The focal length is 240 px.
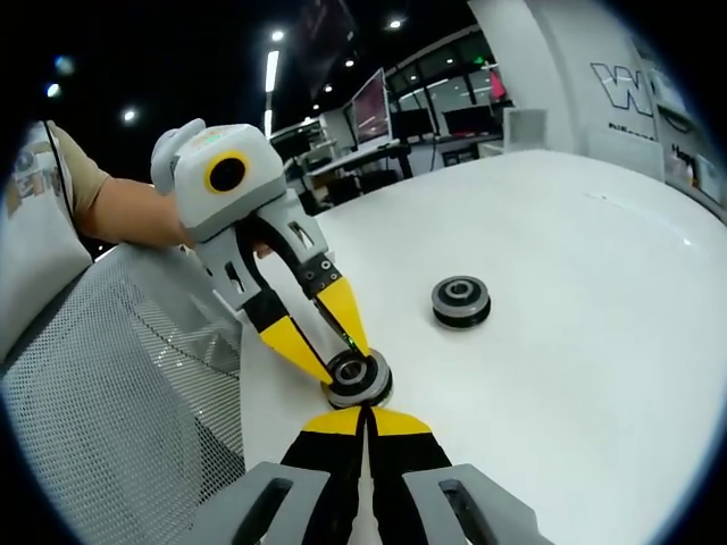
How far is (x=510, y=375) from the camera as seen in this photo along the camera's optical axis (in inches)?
4.56

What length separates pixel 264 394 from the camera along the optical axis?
0.526 feet

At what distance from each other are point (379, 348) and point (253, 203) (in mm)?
128

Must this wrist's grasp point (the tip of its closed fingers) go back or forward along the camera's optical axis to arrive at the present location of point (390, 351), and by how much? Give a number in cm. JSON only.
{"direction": "forward", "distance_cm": 3.8}

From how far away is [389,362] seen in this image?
0.155 m

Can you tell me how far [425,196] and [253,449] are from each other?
46.3 centimetres

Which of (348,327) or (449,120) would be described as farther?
(449,120)

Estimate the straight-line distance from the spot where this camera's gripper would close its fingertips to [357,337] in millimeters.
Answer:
37

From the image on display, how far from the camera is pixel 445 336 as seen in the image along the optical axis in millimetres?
157

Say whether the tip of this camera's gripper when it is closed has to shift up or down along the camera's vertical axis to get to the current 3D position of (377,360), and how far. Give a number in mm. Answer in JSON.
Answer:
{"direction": "up", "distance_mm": 19}

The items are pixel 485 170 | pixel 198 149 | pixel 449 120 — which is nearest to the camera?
pixel 198 149

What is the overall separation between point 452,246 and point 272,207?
0.192 meters

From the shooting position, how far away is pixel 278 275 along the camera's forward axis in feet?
1.102

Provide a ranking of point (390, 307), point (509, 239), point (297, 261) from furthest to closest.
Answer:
point (509, 239)
point (390, 307)
point (297, 261)

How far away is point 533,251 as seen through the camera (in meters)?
0.199

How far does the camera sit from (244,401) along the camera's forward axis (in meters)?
0.159

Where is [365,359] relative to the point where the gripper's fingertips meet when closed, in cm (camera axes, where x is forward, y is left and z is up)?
(1.3, 0.5, 2.0)

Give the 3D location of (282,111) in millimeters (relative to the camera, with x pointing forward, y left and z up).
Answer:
(3310, 1529, 3228)

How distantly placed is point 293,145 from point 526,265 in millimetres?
3580

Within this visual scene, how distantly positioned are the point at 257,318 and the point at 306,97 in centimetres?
470.8

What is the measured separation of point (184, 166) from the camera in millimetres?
86

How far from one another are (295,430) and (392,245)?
0.766 ft

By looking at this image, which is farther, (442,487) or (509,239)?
(509,239)

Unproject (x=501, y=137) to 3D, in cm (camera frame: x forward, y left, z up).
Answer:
(156.0, -119.1, 132.9)

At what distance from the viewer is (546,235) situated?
8.42 inches

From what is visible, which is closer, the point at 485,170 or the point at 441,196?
the point at 441,196

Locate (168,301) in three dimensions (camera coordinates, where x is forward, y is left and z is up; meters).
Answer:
(0.211, 0.231, -0.015)
